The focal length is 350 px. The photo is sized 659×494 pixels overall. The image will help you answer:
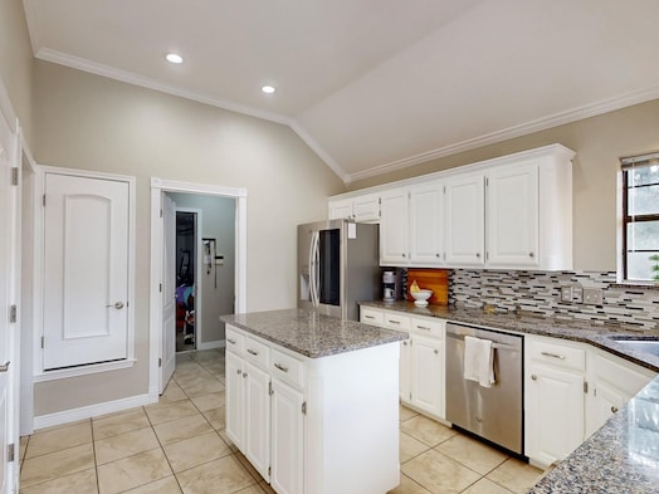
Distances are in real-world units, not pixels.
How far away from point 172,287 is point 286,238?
1.41m

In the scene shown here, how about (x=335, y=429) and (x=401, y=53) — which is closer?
(x=335, y=429)

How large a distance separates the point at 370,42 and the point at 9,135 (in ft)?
8.16

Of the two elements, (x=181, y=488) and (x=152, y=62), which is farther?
(x=152, y=62)

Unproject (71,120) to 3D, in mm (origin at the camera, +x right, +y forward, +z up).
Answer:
(-2262, 3114, 1109)

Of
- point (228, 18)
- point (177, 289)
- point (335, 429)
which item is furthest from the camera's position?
point (177, 289)

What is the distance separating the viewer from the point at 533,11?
91.0 inches

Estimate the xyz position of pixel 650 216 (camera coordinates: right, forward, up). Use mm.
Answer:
(2343, 2561, 218)

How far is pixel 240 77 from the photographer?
3416 millimetres

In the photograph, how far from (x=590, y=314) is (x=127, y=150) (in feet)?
13.9

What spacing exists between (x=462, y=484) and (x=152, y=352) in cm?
289

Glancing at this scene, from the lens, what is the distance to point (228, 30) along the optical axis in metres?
2.76

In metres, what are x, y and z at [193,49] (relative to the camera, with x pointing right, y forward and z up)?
(-1.15, 3.00, 1.66)

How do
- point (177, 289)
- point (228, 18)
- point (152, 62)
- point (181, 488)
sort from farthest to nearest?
point (177, 289) → point (152, 62) → point (228, 18) → point (181, 488)

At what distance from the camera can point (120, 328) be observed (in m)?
3.26

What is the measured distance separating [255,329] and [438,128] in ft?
8.90

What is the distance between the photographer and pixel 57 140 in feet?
9.99

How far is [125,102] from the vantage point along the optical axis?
133 inches

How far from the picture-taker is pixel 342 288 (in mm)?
3711

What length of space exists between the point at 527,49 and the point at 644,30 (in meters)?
0.64

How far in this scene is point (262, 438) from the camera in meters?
2.07

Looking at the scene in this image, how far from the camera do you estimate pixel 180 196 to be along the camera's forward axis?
5033mm

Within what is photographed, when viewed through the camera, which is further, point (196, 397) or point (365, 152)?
point (365, 152)
